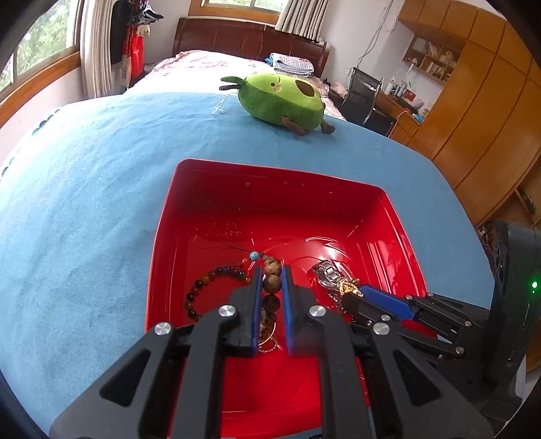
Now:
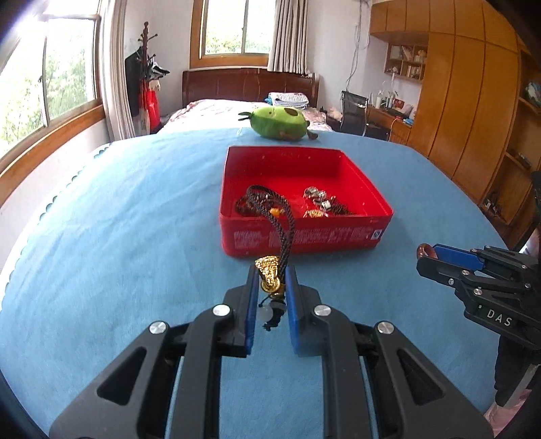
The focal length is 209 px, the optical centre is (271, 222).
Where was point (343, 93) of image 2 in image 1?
[354, 70]
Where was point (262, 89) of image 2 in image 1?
[264, 48]
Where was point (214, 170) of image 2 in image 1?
[157, 190]
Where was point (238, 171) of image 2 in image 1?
[198, 203]
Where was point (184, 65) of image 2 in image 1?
[182, 11]
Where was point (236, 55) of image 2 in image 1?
[244, 8]
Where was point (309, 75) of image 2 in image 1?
[321, 43]
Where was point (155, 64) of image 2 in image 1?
[147, 8]
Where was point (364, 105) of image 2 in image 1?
[375, 88]
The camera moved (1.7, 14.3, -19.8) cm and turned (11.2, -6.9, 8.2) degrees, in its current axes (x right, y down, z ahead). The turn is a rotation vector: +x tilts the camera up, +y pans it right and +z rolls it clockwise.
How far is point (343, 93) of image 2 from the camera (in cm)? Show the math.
Match in image 1: (354, 70)
Lens distortion: too large to triangulate
Depth by eye ≈ 200.6 cm
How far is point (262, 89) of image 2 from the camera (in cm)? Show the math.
Match in image 1: (264, 48)
Lens distortion: too large to triangulate
Depth by eye ≈ 231.4 cm
